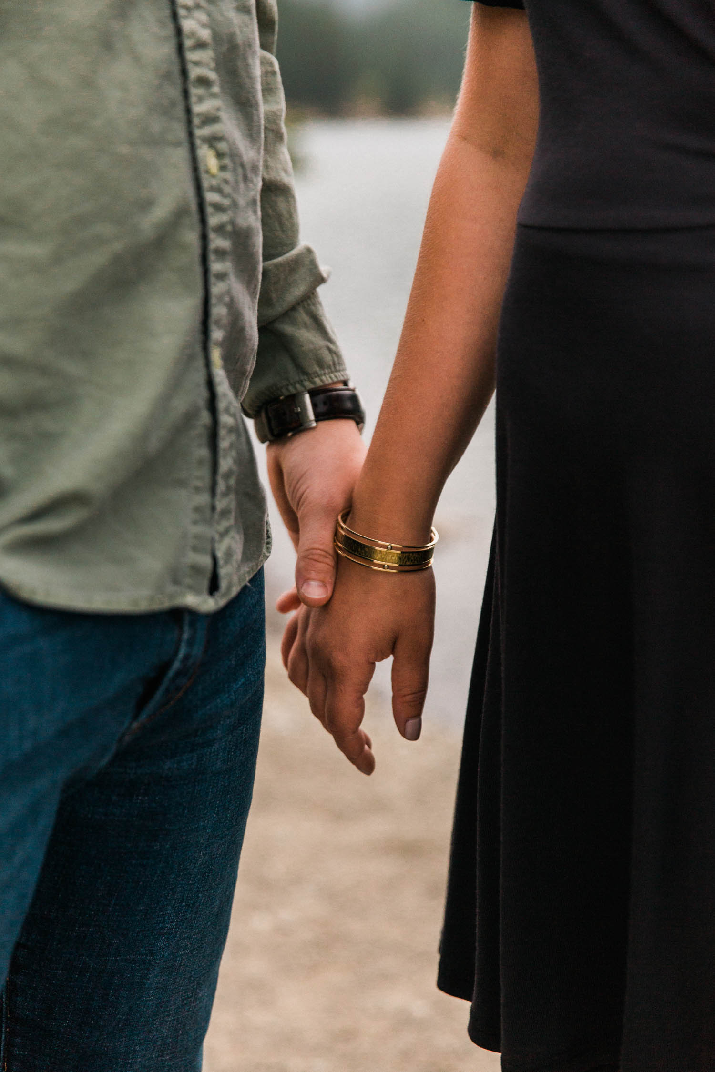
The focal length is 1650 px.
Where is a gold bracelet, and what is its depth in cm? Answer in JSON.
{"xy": [383, 550], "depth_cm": 101.3}
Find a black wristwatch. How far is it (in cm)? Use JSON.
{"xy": [308, 412], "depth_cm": 106.8}
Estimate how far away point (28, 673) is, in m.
0.772
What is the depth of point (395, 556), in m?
1.014
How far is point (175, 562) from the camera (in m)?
0.810
